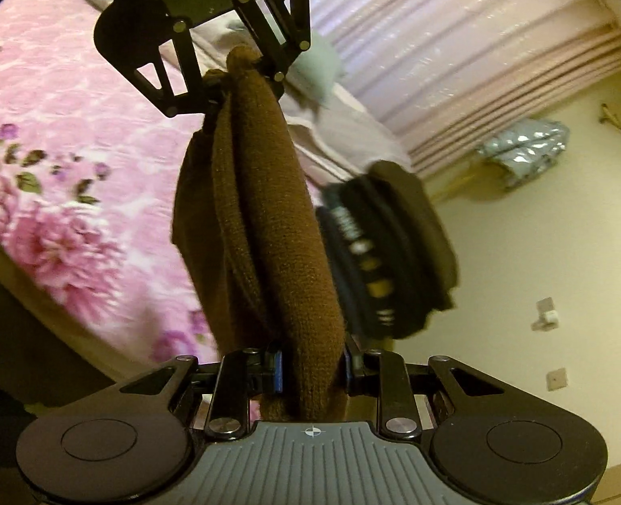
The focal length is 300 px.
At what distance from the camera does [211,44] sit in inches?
28.03

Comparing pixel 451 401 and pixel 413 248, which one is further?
pixel 413 248

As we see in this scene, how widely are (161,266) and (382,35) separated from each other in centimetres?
162.6

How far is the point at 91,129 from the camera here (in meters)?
0.49

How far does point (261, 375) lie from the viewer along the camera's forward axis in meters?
0.09

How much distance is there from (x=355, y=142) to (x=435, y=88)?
96.6 centimetres

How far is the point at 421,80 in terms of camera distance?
1449mm

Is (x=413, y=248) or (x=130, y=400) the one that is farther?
(x=413, y=248)

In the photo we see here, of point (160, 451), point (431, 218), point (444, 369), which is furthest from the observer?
point (431, 218)

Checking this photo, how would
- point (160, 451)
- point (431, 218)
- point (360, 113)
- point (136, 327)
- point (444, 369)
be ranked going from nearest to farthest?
point (160, 451) < point (444, 369) < point (136, 327) < point (431, 218) < point (360, 113)

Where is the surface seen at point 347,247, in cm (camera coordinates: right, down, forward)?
(7.5, -1.1, 60.0)

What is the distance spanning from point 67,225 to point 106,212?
0.282 ft

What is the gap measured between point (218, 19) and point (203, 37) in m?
0.10

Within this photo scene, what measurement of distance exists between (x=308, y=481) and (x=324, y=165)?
0.97m

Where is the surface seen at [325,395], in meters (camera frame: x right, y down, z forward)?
(0.006, 0.054, 0.102)

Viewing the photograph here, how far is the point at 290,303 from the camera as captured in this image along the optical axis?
0.11 m

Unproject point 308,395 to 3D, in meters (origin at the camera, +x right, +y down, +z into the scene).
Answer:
(-0.001, 0.053, 0.101)

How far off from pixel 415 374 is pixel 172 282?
516mm

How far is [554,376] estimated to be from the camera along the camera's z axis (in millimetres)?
760

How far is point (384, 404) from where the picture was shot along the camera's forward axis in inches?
2.50

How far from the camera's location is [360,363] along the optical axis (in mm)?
97

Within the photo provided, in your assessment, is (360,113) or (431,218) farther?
(360,113)

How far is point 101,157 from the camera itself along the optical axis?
0.49m
